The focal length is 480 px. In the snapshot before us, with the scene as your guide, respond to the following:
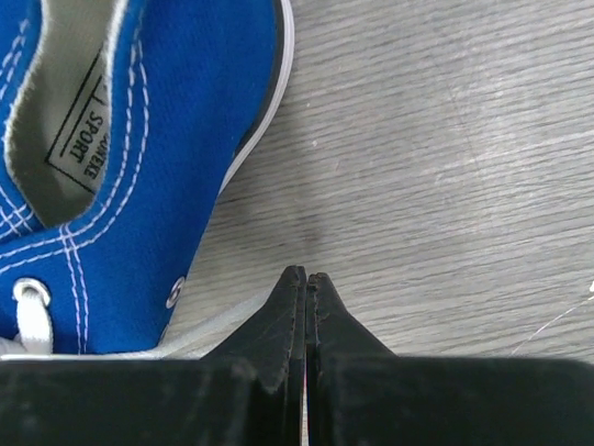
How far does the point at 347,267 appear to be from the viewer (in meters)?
0.161

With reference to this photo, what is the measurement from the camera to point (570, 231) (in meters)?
0.152

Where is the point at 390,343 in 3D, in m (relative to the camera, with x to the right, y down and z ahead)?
(0.034, 0.044, 0.171)

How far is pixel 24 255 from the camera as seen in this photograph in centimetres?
10.9

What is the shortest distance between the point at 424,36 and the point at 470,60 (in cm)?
1.5

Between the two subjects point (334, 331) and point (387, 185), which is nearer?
point (334, 331)

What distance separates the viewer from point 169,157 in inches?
3.57

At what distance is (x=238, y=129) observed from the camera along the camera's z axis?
10.5 centimetres

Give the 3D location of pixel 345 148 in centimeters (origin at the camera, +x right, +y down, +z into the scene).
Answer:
(1.5, -2.3, 14.8)

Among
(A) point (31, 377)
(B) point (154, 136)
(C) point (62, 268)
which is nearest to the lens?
(A) point (31, 377)

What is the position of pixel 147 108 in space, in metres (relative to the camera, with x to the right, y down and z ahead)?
(-0.025, -0.020, 0.082)

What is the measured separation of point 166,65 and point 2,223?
0.061 m

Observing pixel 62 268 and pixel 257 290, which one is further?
pixel 257 290

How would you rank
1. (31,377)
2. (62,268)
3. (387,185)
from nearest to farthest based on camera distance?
(31,377), (62,268), (387,185)

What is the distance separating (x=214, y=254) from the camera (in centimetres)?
16.3

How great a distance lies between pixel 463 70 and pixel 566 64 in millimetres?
30

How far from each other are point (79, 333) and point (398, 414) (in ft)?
0.342

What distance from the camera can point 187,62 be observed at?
81 mm

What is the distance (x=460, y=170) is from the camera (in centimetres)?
14.8

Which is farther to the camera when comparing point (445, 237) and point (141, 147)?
point (445, 237)

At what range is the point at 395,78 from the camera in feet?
0.458

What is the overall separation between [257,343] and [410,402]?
6.0cm

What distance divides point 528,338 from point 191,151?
13.9 centimetres
